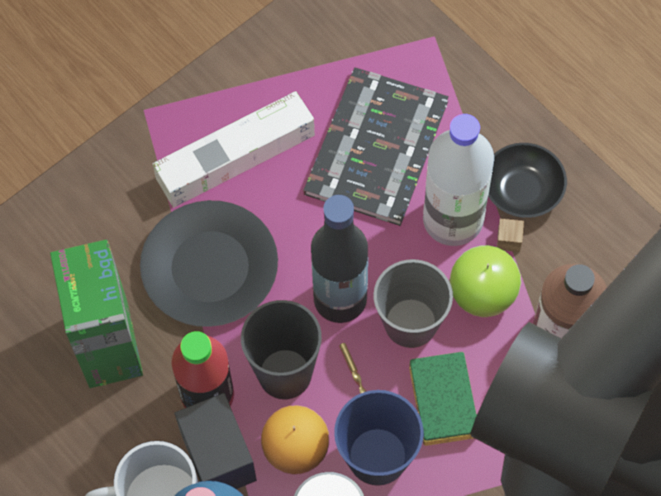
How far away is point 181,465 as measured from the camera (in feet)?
5.779

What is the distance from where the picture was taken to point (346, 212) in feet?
5.418

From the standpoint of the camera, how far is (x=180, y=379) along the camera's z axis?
1715 millimetres

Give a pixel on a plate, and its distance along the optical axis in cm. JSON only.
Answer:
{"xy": [209, 263], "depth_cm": 187.9}

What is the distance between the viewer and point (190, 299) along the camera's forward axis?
1860 mm

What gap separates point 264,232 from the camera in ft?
6.175

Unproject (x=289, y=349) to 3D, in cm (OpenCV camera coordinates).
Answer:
(-4.5, 11.1, 183.2)

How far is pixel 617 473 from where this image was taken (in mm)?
1596

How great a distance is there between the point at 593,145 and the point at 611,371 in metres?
1.803

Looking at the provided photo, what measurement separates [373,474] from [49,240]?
1.575ft

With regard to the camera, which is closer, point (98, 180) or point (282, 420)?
point (282, 420)

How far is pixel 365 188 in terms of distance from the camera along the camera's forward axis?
190.5cm

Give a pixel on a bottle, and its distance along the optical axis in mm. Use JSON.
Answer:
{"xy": [340, 264], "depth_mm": 1716}

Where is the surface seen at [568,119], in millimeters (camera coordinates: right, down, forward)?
(423, -228, 2959)

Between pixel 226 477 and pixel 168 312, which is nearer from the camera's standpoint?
pixel 226 477

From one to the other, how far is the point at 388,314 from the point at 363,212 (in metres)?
0.130

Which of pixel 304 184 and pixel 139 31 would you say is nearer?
pixel 304 184

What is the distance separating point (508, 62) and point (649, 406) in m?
1.627

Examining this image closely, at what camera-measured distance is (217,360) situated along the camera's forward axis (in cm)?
170.9
